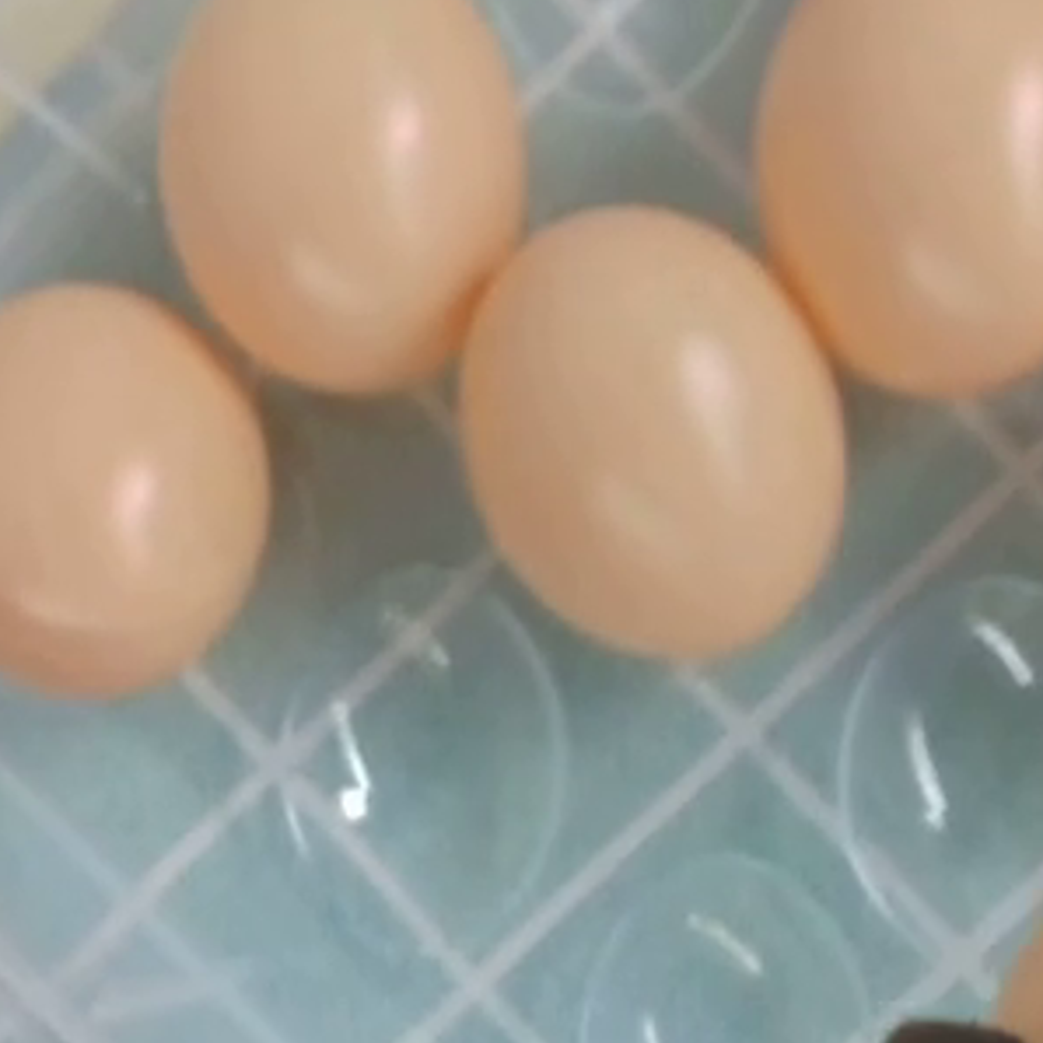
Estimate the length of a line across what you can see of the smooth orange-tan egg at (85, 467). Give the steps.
Real span ≈ 4.9 cm
Endpoints: (85, 288), (85, 694)
Apparent span = 694 - 288 = 406 px
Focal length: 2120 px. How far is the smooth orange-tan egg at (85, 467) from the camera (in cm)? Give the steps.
Distance from the camera = focal length × real span / apparent span = 2120 × 4.9 / 406 = 25.6 cm
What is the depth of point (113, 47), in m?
0.28
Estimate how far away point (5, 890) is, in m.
0.29
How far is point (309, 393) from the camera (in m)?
0.28
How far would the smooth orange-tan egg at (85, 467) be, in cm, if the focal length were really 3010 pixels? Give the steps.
Distance from the camera = focal length × real span / apparent span = 3010 × 4.9 / 406 = 36.3 cm
